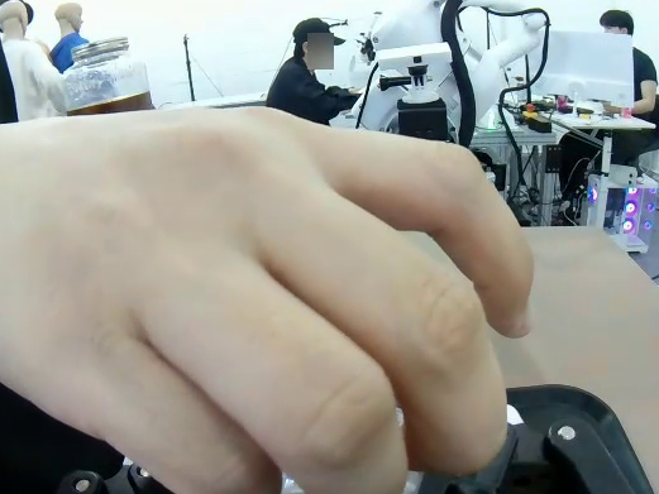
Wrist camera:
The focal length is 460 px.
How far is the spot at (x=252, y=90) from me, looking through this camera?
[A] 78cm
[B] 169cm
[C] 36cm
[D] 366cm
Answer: D
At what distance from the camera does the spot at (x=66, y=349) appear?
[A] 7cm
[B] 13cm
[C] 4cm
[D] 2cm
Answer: A
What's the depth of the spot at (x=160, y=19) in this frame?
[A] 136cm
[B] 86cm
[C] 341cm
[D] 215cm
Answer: C
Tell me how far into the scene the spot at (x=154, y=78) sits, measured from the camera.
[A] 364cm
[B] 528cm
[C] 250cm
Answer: A
